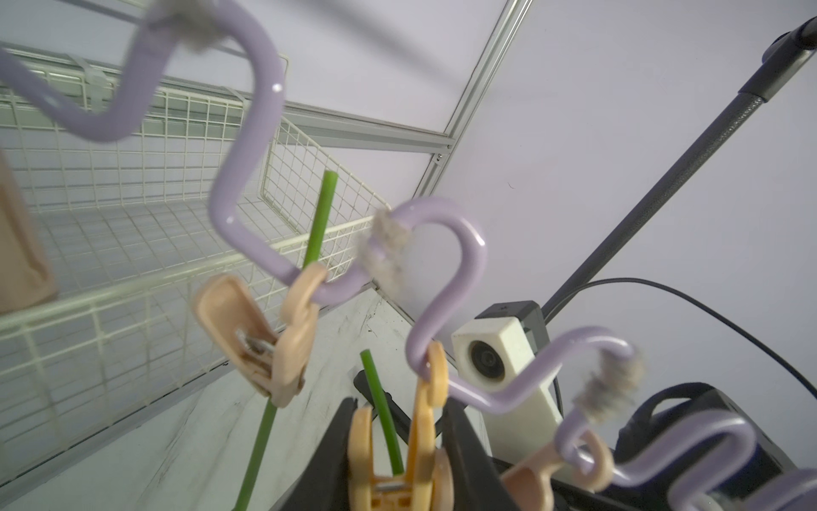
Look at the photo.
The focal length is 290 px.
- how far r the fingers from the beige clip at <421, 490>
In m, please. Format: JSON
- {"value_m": 0.024}
